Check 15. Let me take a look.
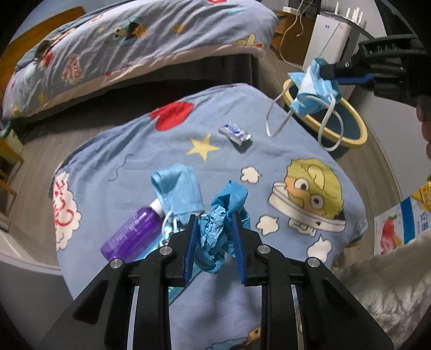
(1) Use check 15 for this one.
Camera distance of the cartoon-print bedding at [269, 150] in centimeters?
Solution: 27.0 centimetres
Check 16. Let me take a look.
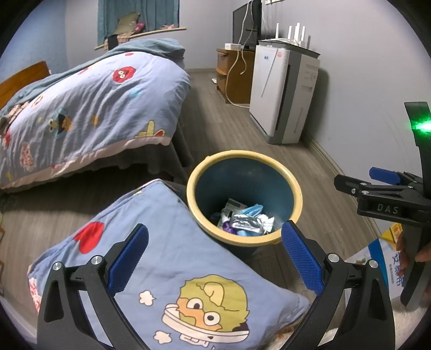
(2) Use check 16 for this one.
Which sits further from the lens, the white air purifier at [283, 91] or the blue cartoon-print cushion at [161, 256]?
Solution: The white air purifier
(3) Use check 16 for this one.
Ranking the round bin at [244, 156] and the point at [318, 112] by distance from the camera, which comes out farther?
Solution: The point at [318, 112]
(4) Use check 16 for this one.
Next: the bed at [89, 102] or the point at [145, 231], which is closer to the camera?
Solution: The point at [145, 231]
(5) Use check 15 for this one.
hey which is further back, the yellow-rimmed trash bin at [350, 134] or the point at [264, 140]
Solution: The yellow-rimmed trash bin at [350, 134]
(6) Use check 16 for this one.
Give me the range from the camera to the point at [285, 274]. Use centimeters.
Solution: 44.5 centimetres
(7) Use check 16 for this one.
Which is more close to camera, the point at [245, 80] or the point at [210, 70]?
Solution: The point at [245, 80]
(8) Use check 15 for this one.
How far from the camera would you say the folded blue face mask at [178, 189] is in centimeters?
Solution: 20.3 centimetres
